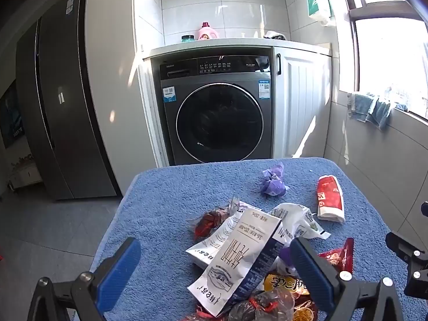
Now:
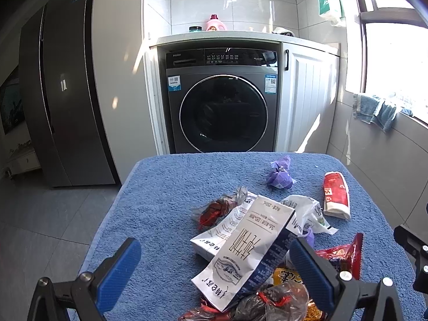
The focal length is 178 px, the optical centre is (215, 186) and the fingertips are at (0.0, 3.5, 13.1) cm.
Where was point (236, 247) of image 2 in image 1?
[227, 256]
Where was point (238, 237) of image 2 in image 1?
[229, 247]
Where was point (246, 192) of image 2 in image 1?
[238, 202]
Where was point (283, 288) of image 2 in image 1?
[271, 294]
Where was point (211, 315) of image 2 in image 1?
[206, 320]
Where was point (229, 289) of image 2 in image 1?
[221, 296]
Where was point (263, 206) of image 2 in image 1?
[252, 217]
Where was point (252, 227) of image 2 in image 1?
[241, 237]
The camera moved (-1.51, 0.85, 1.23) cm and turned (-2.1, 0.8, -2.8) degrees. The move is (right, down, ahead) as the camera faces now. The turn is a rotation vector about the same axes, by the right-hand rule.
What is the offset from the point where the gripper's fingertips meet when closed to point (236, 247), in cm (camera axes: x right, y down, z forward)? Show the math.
Match in image 1: (227, 256)
Lens distortion: small
With the camera's turn undone = (227, 256) rotated by (2.1, -0.8, 2.8) degrees = (221, 249)
Parallax in x = 221 - 236 = -15 px
Pixels from centre = 221 - 215 = 6 px
Depth = (focal length * move right - pixels from centre * move ahead) / parallax = (178 * (-1.51) - 6 * 1.23) / (-15) = (-268.78 - 7.38) / (-15) = -276.16 / (-15) = 18.4 cm
Right of the camera ~ 2.3 cm
Down from the camera ~ 6.5 cm
Offset = (right, down, depth) - fingertips = (2.3, 6.5, 18.4) - (0.0, 3.5, 13.1) = (2.3, 3.0, 5.3) cm
If I closed now, would that point be between the fingertips? no
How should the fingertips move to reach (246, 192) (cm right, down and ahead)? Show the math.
Match in image 1: (238, 202)
Lens distortion: small
With the camera's turn undone = (238, 202) rotated by (2.1, -0.8, 2.8) degrees = (235, 196)
Parallax in x = 235 - 246 = -11 px
Pixels from centre = 235 - 215 = 20 px
Depth = (focal length * move right - pixels from centre * move ahead) / parallax = (178 * (-1.51) - 20 * 1.23) / (-11) = (-268.78 - 24.6) / (-11) = -293.38 / (-11) = 26.7 cm
Right of the camera ~ 4.8 cm
Down from the camera ~ 0.8 cm
Offset = (right, down, depth) - fingertips = (4.8, 0.8, 26.7) - (0.0, 3.5, 13.1) = (4.8, -2.7, 13.6) cm
If I closed now, would that point be between the fingertips? no
